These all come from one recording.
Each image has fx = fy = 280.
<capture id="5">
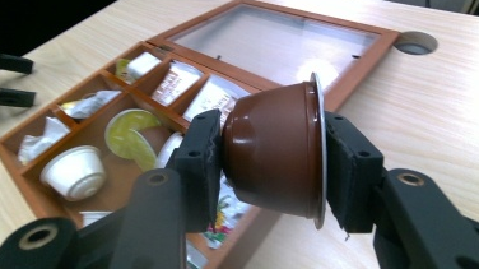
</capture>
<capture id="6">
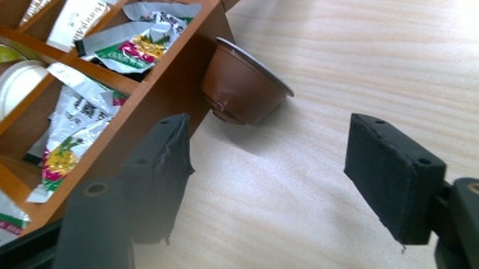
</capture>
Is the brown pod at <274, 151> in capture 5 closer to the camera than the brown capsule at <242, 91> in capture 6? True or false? True.
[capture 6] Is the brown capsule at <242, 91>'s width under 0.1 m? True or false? True.
